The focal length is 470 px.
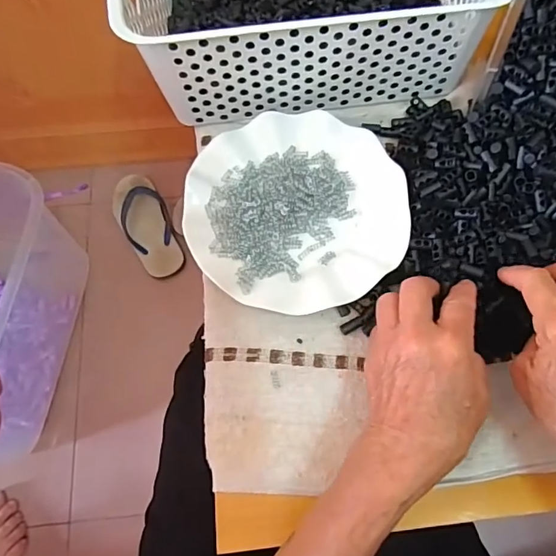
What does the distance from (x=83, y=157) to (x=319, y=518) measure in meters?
0.907

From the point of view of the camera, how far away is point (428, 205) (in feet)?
1.270

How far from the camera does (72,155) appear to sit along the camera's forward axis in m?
0.981

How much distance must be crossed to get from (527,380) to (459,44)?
0.277 meters

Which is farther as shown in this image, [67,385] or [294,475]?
[67,385]

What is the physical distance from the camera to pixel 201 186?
1.342 feet

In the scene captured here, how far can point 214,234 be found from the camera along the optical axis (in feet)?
1.298

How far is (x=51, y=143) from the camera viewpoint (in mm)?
950

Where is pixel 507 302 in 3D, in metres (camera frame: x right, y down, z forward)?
(0.179, 0.020, 0.352)

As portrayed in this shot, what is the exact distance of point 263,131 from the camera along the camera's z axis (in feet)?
1.408

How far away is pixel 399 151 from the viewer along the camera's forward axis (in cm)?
42.0

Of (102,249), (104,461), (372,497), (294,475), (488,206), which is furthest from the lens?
(102,249)

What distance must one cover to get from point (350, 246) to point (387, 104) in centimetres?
15.2

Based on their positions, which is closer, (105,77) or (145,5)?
(145,5)

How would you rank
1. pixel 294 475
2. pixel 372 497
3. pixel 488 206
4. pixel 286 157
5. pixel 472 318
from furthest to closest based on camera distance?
pixel 286 157
pixel 488 206
pixel 294 475
pixel 472 318
pixel 372 497

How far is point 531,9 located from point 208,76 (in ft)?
0.835

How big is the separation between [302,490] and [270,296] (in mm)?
146

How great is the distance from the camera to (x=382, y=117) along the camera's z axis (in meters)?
0.442

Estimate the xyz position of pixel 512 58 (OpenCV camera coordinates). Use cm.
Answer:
(18.5, -17.2, 35.9)

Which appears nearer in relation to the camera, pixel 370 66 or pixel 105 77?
pixel 370 66

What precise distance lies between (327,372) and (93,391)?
2.115ft

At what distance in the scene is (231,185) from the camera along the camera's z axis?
415mm

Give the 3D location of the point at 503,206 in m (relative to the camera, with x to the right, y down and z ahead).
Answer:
(0.190, -0.059, 0.380)
